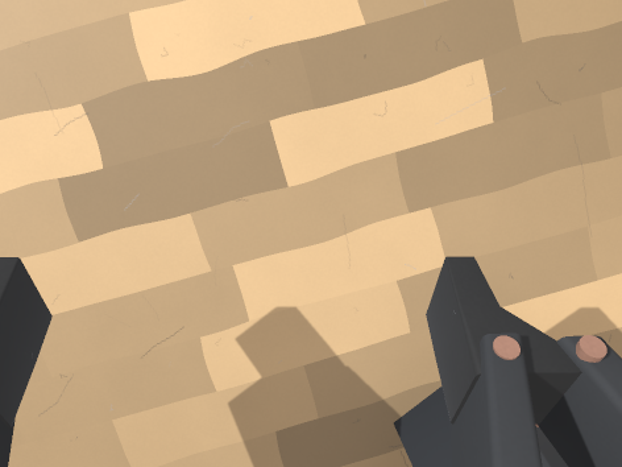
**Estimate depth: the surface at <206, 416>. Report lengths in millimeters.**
175 mm.

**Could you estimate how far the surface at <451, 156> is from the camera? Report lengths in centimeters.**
Its depth is about 16.7 cm.

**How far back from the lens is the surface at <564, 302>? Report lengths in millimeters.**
About 179 mm.

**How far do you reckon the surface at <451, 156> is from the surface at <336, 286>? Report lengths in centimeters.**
5.4 cm or so.

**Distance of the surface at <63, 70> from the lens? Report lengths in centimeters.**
Roughly 15.2 cm from the viewpoint.

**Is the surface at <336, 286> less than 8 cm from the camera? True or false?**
false

